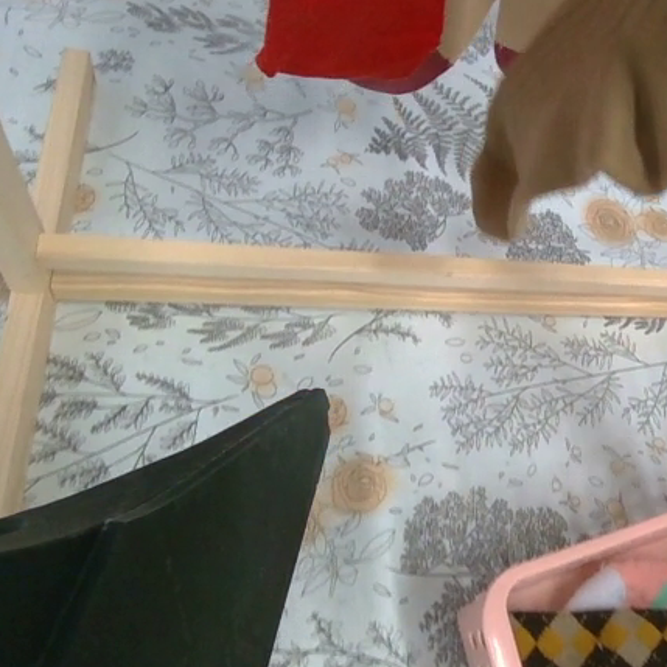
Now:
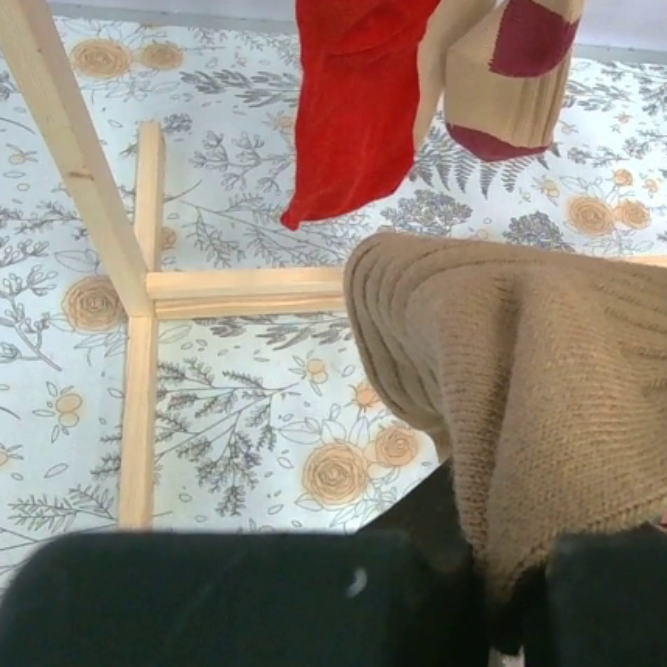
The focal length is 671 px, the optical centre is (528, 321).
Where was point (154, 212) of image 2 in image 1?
[68, 161]
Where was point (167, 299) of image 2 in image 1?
[69, 271]
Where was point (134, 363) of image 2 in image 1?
[9, 352]
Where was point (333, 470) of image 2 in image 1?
hidden
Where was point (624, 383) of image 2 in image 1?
moved
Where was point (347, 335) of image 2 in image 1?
[309, 336]
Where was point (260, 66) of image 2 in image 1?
[228, 8]
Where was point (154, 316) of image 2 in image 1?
[49, 293]
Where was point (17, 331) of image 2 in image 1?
out of view
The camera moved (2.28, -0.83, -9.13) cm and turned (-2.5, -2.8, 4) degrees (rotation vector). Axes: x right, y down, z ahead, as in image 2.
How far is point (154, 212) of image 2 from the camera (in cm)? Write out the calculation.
Same point in image 1: (68, 161)
Lens distortion: too large to triangulate
Estimated depth ≈ 42.6 cm
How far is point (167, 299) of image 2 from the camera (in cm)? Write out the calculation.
Same point in image 1: (69, 271)
Lens distortion: too large to triangulate
Estimated depth ≈ 39.4 cm
